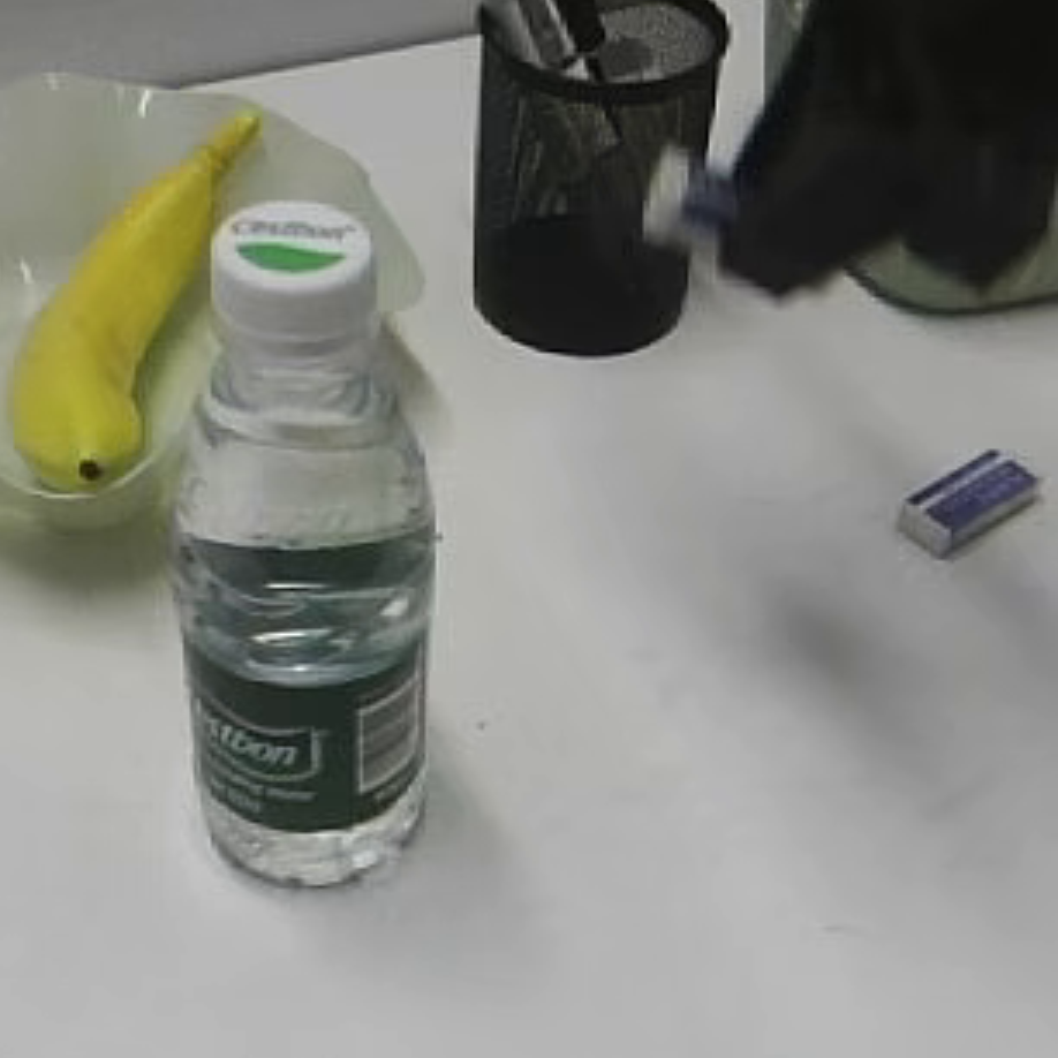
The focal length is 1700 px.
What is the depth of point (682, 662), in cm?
49.2
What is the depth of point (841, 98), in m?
0.371
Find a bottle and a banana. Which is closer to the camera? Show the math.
Bottle: at (299, 499), depth ≈ 34.4 cm
Banana: at (70, 395), depth ≈ 46.7 cm
Comparison: 34.4 < 46.7
Closer: bottle
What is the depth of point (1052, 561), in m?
0.530
